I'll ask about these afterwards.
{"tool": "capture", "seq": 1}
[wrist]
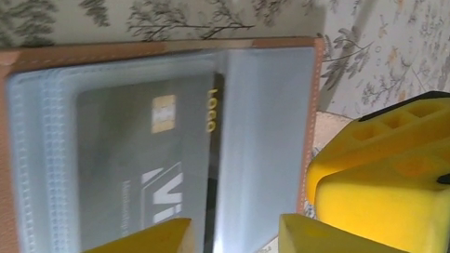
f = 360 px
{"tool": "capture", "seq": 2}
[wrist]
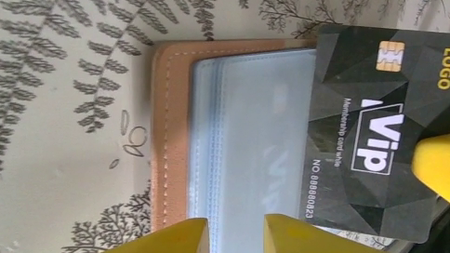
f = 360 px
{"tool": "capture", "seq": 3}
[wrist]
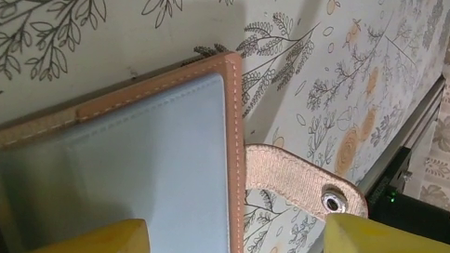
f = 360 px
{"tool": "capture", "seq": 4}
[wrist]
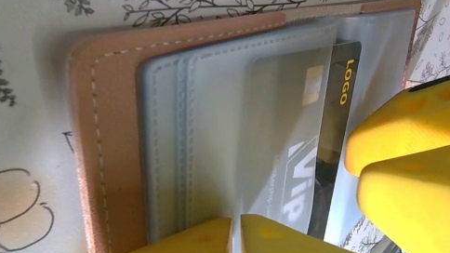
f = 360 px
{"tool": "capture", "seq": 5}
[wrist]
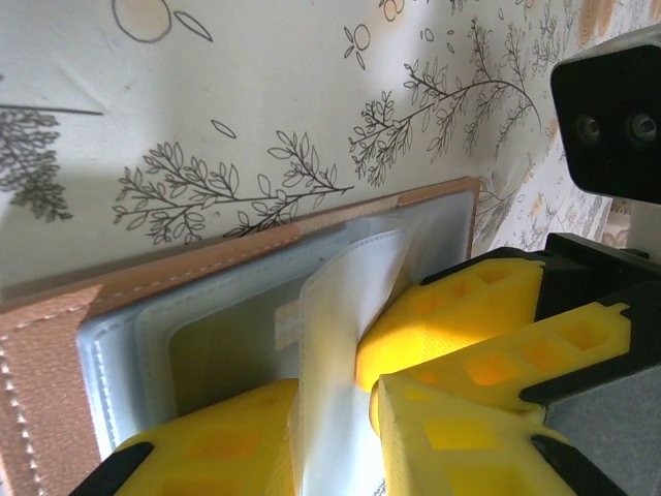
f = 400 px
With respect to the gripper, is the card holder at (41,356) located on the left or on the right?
Left.
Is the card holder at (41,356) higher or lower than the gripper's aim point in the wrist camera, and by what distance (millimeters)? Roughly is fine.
31 millimetres up.
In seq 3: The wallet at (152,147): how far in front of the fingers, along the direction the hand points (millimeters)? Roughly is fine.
10 millimetres.
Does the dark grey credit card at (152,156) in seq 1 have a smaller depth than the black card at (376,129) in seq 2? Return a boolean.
True
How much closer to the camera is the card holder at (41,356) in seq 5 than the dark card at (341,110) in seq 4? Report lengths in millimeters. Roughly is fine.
64 millimetres.
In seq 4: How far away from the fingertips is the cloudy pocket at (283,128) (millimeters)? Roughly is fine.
30 millimetres.
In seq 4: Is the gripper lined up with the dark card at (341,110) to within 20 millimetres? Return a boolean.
False
